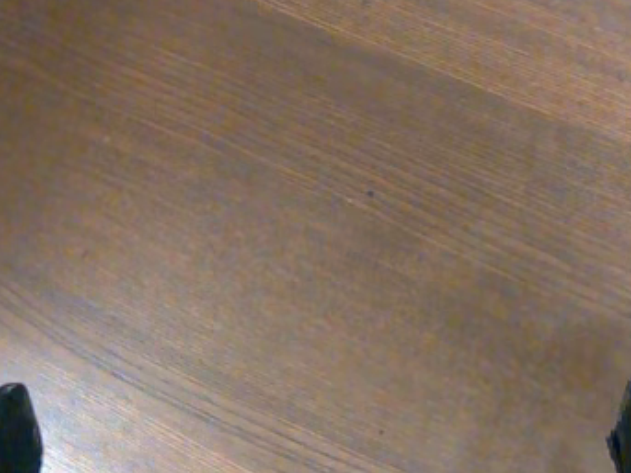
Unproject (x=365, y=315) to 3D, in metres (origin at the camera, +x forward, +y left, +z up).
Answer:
(0.382, -0.032, -0.050)

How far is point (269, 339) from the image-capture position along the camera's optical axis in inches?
15.41

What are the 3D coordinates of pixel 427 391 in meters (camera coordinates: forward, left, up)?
(0.373, -0.070, -0.095)

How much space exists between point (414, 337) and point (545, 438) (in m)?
0.097

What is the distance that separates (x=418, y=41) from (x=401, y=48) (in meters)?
0.012

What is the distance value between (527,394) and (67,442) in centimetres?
30.0

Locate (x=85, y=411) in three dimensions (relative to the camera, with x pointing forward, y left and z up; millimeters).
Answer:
(409, 153, -116)

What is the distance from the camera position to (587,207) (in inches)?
14.35

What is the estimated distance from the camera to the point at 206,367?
39.7cm

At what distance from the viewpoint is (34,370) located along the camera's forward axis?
16.44 inches

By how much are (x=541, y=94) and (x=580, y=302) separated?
0.435ft

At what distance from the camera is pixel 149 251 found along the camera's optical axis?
41.0 centimetres

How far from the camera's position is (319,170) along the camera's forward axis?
0.394m

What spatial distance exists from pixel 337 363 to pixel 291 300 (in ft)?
0.161

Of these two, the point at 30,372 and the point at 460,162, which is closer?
the point at 460,162

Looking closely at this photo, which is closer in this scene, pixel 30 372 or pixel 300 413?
pixel 300 413

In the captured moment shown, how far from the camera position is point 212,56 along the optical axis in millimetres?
412

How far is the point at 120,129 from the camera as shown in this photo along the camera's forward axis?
16.53 inches

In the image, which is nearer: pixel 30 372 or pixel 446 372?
pixel 446 372

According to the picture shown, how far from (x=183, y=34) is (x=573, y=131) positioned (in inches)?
10.71

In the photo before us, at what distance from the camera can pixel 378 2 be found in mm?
396
